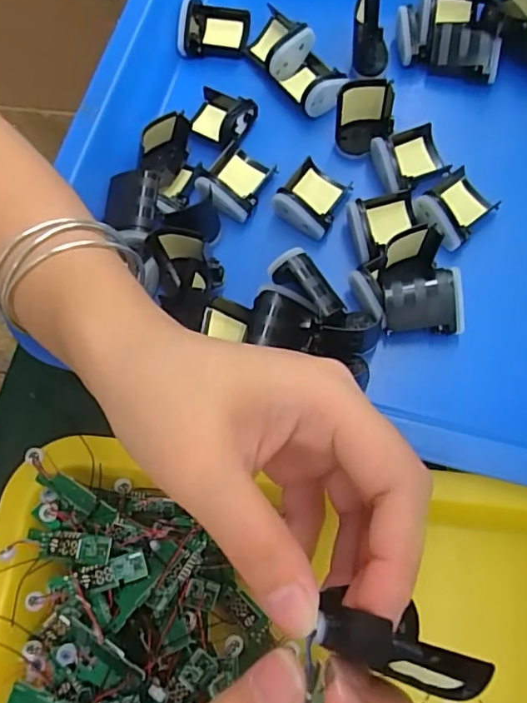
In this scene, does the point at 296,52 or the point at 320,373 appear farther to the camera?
the point at 296,52

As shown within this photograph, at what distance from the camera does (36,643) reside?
247 millimetres

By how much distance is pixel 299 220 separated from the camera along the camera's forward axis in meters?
0.307

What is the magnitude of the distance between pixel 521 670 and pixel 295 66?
364 millimetres

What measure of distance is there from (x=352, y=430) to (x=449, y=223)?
0.634 ft

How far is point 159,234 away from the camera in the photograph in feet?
0.931

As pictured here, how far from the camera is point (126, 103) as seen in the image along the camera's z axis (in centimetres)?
35.0

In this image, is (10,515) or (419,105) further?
(419,105)

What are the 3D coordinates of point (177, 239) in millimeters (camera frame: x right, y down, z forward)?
(-44, -59, 285)

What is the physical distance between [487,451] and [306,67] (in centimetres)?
26.6

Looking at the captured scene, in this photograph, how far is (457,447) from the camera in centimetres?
23.5

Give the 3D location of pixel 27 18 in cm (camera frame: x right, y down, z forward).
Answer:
(-25.8, -36.7, 61.2)

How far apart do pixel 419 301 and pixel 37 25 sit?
1.878ft

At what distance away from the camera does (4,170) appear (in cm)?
24.4

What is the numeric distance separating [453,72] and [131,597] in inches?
13.78

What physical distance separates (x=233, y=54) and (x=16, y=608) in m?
0.343

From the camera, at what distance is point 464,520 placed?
252 mm

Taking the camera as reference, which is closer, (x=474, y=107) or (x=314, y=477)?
(x=314, y=477)

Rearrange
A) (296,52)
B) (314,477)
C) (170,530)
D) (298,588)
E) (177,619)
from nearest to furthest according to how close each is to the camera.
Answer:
(298,588), (314,477), (177,619), (170,530), (296,52)

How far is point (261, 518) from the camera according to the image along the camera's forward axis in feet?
0.479

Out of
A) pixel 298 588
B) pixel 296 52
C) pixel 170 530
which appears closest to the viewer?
pixel 298 588

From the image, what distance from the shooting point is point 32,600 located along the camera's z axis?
9.54 inches

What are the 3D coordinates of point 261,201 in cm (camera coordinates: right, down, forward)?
(-0.1, -9.0, 32.1)
